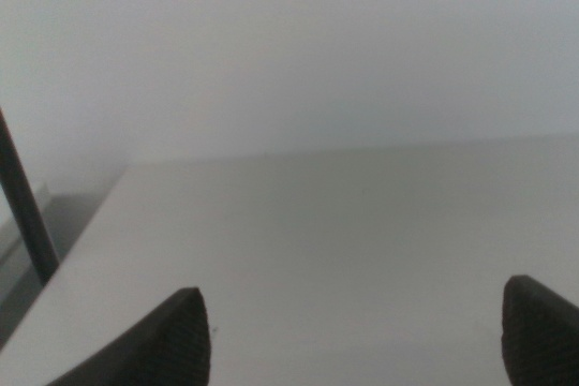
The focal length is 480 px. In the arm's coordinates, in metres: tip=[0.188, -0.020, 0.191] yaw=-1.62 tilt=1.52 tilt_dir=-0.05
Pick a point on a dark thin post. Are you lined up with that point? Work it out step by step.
Dark thin post: at (25, 193)
Going straight down, the gripper lands: below the picture
Error right in the picture ≈ -0.268 m
Error up in the picture ≈ 0.279 m
Picture right, in the arm's axes = (cos(yaw), sin(yaw)) = (cos(-1.62), sin(-1.62)) = (-0.049, -0.999)
Picture up, in the arm's axes = (-sin(yaw), cos(yaw)) = (0.999, -0.049)
Move = error right · picture right + error up · picture up = -0.268 · (-0.049, -0.999) + 0.279 · (0.999, -0.049) = (0.292, 0.254) m
Target = tip + move = (0.188, -0.020) + (0.292, 0.254) = (0.480, 0.234) m
Distance to move = √(0.292² + 0.254²) = 0.387 m
Lined up (within 0.02 m)? 0.387 ≥ 0.02, so no
